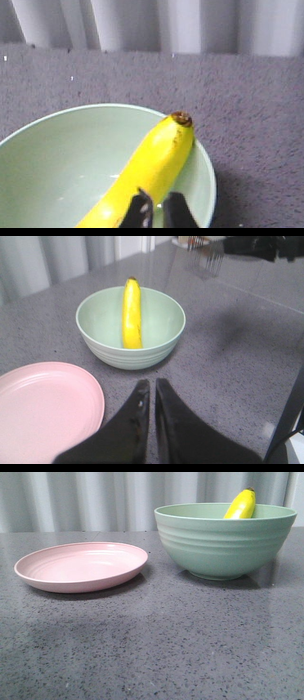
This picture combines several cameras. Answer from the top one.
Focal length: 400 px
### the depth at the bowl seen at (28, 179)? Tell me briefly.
The camera sees the bowl seen at (28, 179) at a depth of 14.5in.

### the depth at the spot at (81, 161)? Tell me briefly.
The camera sees the spot at (81, 161) at a depth of 15.5in.

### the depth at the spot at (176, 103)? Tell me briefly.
The camera sees the spot at (176, 103) at a depth of 20.6in.

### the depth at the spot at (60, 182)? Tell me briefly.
The camera sees the spot at (60, 182) at a depth of 15.2in.

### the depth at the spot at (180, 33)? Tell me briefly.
The camera sees the spot at (180, 33) at a depth of 24.4in.

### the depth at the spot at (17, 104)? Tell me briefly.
The camera sees the spot at (17, 104) at a depth of 22.0in.

